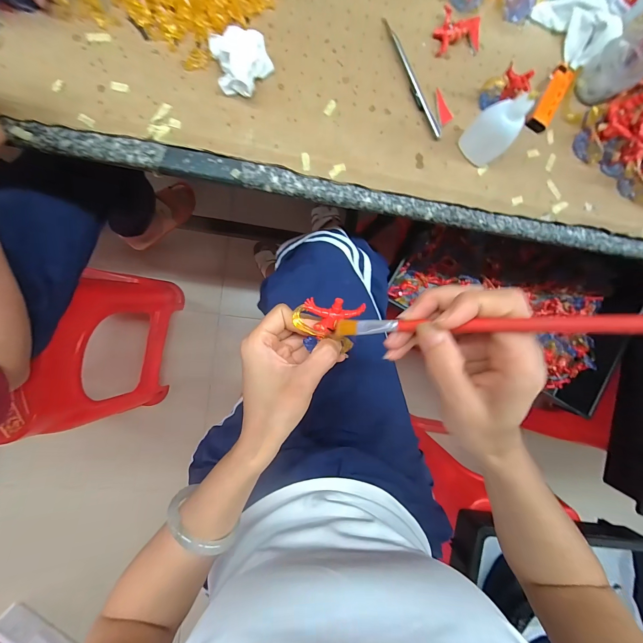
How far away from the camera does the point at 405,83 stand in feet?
1.111

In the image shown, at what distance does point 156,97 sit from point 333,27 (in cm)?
20.5

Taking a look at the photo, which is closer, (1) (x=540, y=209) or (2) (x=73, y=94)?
(2) (x=73, y=94)

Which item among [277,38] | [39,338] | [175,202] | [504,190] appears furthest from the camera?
[175,202]

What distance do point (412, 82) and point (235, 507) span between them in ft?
1.525

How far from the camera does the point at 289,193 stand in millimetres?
334

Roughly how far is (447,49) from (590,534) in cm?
97.9

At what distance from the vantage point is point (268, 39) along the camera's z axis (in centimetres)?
32.0

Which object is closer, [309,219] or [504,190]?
[504,190]

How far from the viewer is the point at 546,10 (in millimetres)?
360

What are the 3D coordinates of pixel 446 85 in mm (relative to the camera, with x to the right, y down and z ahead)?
(144, -271, 348)

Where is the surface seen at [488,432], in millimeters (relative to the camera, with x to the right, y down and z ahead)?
(102, 68, 185)

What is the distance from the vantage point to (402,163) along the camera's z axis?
34.1 centimetres

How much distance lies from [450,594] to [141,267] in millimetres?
1285

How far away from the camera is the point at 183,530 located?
252 mm

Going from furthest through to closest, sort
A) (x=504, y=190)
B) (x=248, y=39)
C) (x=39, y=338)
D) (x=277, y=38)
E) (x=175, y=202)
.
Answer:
1. (x=175, y=202)
2. (x=39, y=338)
3. (x=504, y=190)
4. (x=277, y=38)
5. (x=248, y=39)

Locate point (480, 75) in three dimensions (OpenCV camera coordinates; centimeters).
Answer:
(18.6, -28.8, 35.4)

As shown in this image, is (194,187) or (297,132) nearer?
(297,132)

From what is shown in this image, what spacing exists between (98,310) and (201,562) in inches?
22.42

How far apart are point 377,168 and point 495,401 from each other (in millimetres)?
274

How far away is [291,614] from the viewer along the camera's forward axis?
196mm

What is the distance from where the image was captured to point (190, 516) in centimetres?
25.1

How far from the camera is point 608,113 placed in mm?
341
